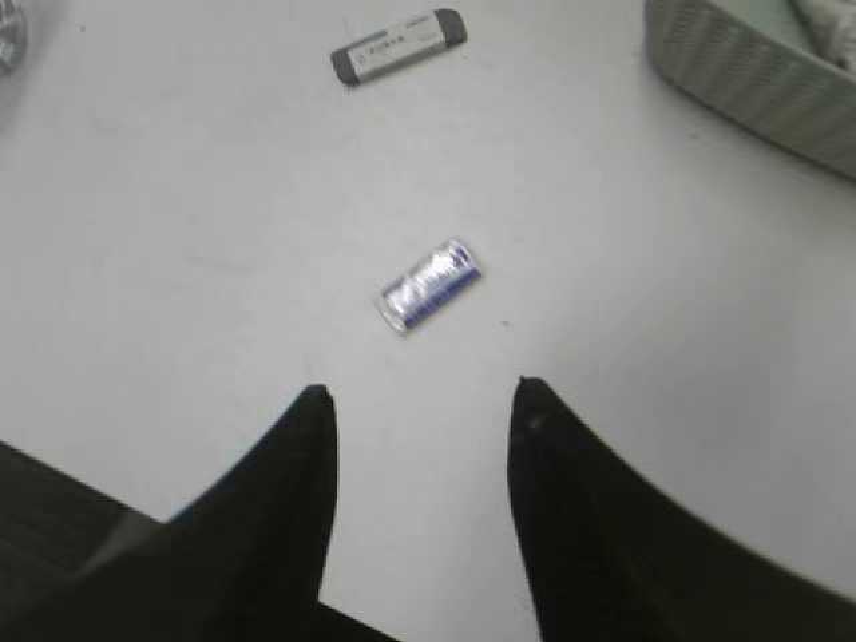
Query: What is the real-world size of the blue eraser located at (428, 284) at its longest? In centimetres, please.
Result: My estimate is 5.1 cm.
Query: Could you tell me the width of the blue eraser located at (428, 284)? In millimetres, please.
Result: About 22 mm.
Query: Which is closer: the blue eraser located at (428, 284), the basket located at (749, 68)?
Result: Going with the basket.
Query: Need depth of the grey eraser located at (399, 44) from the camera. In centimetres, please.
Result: About 30.8 cm.
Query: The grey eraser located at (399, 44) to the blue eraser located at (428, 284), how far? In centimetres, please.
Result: I'd say 11.3 cm.
